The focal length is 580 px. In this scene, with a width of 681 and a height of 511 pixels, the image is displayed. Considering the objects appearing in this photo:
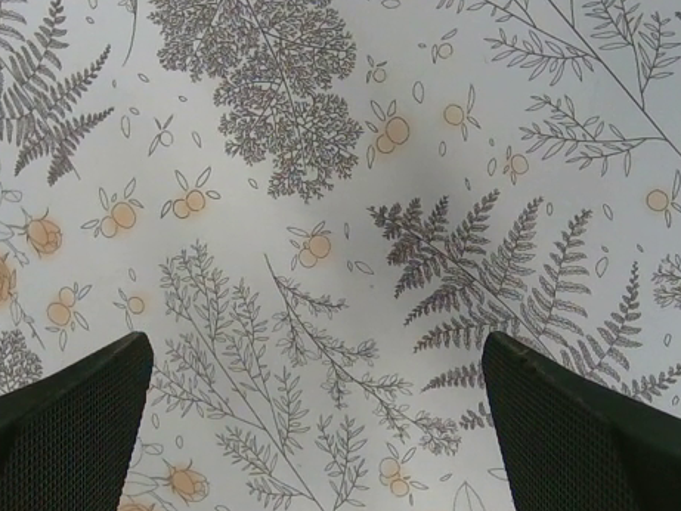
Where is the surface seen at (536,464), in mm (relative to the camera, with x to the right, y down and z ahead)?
(38, 41, 112)

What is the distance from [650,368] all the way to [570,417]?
0.561 feet

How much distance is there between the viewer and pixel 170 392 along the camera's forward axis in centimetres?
27.4

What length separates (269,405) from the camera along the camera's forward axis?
26.7cm

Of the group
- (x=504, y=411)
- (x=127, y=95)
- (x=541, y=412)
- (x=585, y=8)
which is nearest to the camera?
(x=541, y=412)

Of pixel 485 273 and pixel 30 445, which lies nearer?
pixel 30 445

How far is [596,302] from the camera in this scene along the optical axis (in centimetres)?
24.3

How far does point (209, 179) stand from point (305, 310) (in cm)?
7.4

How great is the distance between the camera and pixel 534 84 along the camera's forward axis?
0.239 m

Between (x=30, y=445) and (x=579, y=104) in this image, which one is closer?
(x=30, y=445)

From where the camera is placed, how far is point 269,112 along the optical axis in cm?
25.6

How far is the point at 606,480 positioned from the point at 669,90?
0.198 meters

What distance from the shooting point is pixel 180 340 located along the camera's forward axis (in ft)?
0.890

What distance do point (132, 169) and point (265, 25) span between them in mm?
89

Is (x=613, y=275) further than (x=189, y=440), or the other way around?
(x=189, y=440)

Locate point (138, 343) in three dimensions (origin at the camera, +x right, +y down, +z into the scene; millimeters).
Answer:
(-49, 21, 137)

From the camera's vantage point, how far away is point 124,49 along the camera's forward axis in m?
0.264

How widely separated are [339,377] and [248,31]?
0.519ft

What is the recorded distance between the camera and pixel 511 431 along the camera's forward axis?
12.7 centimetres

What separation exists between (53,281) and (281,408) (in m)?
0.128

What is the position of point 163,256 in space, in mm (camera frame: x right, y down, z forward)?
(-83, 0, 269)

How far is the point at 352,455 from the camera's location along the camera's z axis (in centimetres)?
26.3

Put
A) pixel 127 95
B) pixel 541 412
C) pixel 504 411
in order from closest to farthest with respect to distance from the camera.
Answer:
pixel 541 412, pixel 504 411, pixel 127 95
